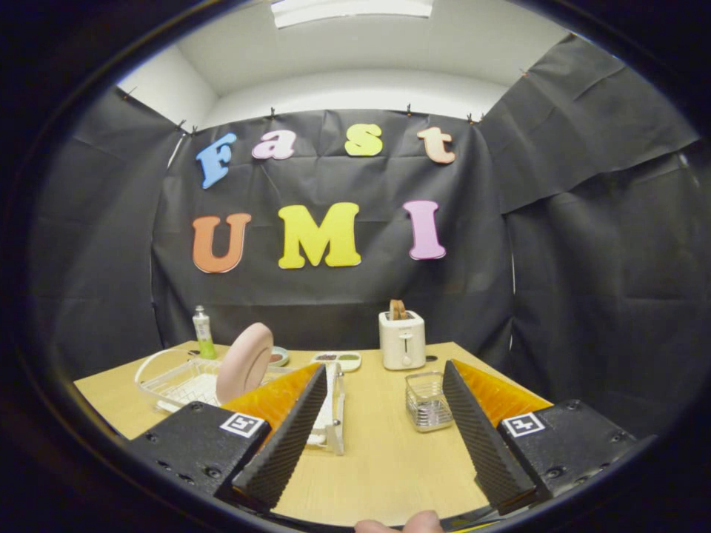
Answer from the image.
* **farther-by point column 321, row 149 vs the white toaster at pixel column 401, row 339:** 423 millimetres
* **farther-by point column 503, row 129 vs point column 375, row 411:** 481 millimetres
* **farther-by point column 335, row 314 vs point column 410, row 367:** 356 millimetres
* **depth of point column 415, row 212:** 1019 millimetres
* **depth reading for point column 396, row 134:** 1077 millimetres
